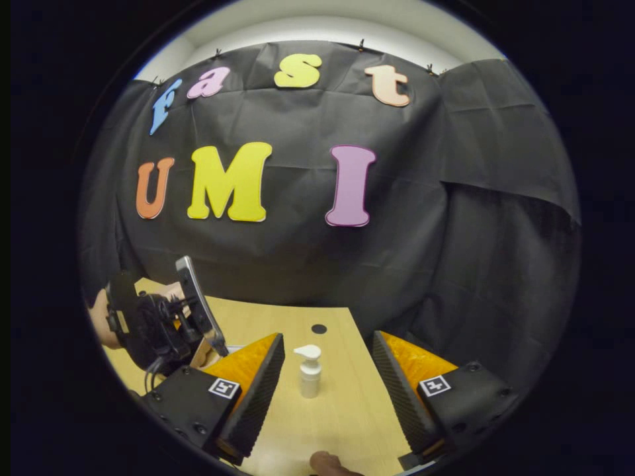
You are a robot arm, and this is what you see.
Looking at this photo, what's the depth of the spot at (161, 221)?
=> The depth is 70.1 cm.
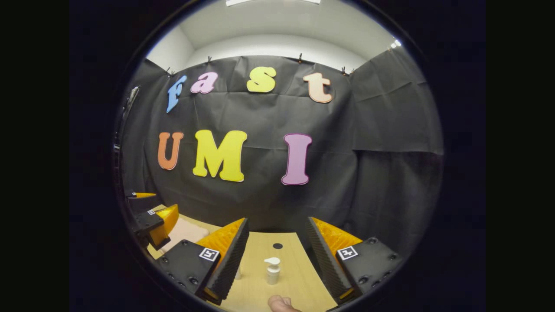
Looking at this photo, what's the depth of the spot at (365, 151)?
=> The depth is 84.3 cm.
